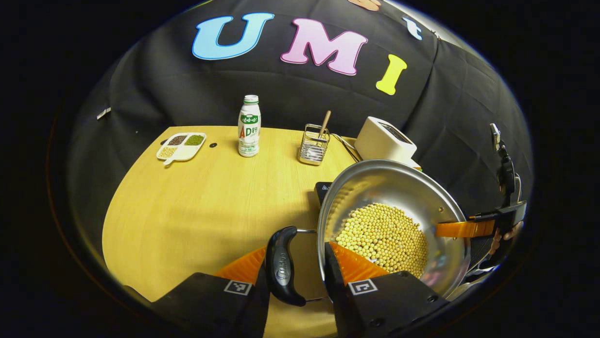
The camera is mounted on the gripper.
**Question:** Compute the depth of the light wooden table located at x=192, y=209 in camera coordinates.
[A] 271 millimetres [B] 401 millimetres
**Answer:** A

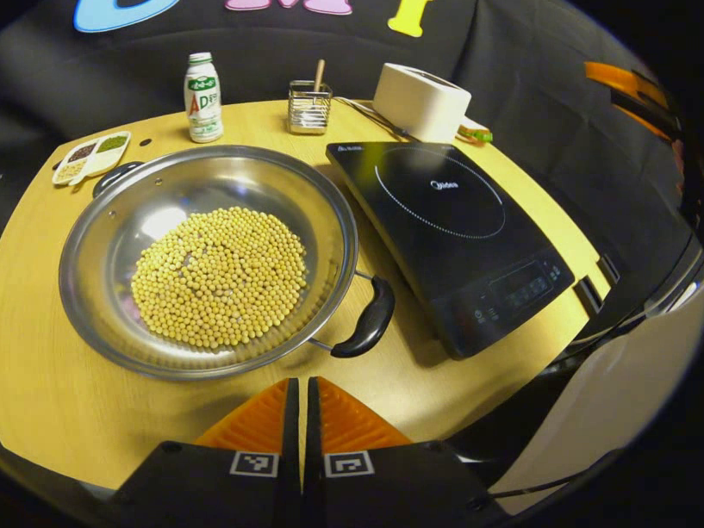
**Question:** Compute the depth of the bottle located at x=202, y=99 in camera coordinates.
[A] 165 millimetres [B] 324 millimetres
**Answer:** B

